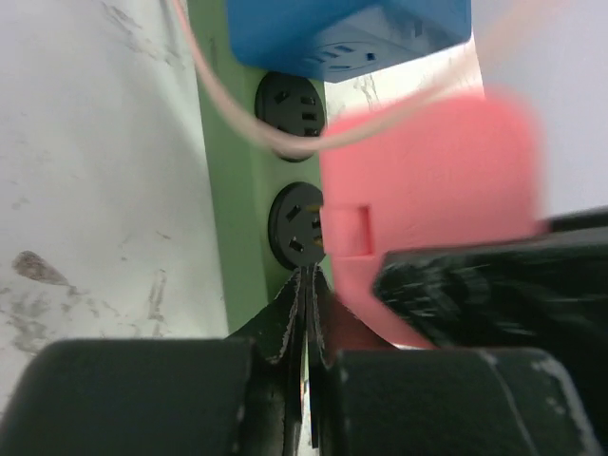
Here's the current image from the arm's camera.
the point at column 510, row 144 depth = 85 millimetres
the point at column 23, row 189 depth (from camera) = 110 millimetres
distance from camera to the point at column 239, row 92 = 135 millimetres
